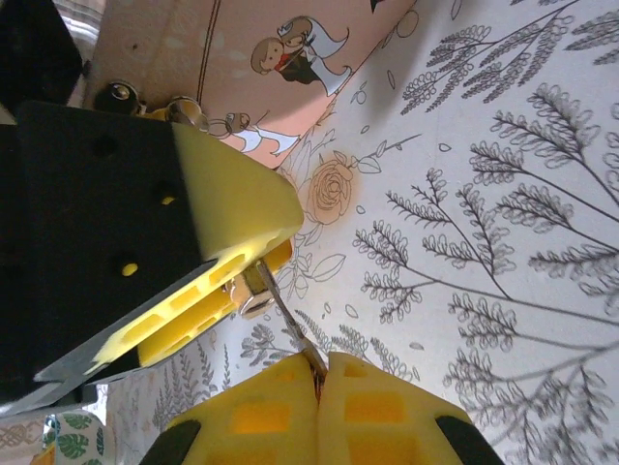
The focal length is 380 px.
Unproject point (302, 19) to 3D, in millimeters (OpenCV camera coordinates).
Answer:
(-3, -67, 119)

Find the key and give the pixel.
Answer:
[291,324]

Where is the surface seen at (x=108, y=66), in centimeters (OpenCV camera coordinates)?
(-5.8, -4.7, 10.6)

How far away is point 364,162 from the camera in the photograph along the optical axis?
13.9cm

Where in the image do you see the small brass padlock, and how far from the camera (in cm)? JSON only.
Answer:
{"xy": [248, 294], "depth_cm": 10.2}

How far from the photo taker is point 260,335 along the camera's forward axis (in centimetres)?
18.4

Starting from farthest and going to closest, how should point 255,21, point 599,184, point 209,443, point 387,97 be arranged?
1. point 387,97
2. point 255,21
3. point 599,184
4. point 209,443

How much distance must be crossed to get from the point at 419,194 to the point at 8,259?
4.19 inches

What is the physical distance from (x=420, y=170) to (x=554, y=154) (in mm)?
38

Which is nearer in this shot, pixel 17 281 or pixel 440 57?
pixel 17 281

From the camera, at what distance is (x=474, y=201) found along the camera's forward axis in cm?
10.4

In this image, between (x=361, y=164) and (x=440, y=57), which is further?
(x=361, y=164)

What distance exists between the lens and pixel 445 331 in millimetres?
107

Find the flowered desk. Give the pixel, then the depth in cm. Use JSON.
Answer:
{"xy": [504, 194], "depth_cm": 9.8}

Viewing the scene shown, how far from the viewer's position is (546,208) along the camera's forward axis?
0.089 meters

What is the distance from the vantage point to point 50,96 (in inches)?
5.34

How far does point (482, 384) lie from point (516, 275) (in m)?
0.030

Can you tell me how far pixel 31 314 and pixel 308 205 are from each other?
0.109m

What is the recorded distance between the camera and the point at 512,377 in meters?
0.092

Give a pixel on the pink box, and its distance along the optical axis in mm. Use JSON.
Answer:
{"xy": [223, 58], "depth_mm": 119}

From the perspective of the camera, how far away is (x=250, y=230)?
3.50 inches
